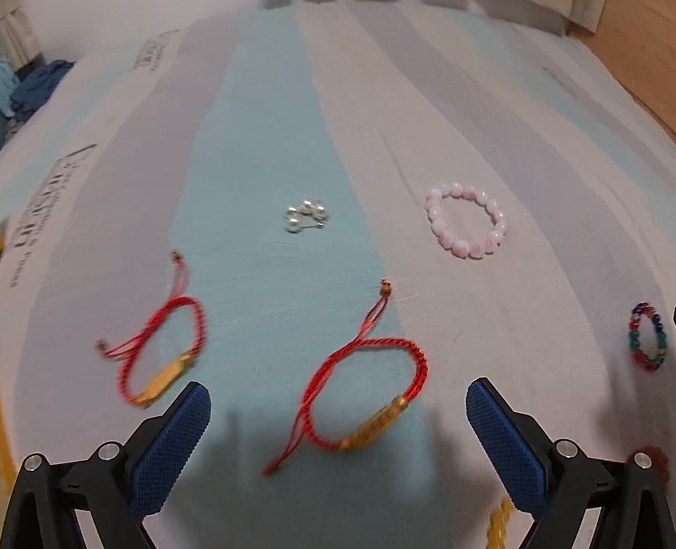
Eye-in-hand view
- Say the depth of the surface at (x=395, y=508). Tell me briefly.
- Roughly 0.125 m from the viewpoint.
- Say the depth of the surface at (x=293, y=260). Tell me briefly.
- Roughly 0.206 m from the viewpoint.
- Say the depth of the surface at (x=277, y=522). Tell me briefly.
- Roughly 0.120 m from the viewpoint.
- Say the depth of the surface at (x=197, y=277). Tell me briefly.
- Roughly 0.198 m from the viewpoint.
